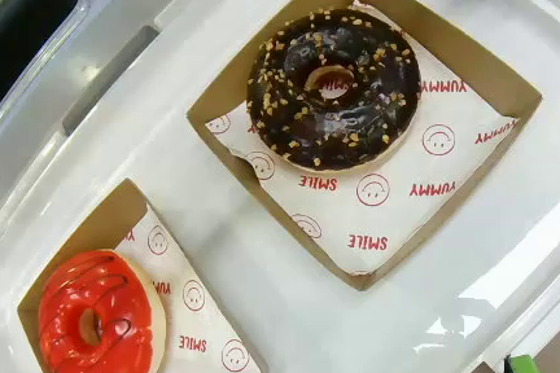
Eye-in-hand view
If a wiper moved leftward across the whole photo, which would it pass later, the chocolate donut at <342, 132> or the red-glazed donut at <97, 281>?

the red-glazed donut

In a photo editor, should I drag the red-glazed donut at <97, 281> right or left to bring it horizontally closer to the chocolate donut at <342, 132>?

right

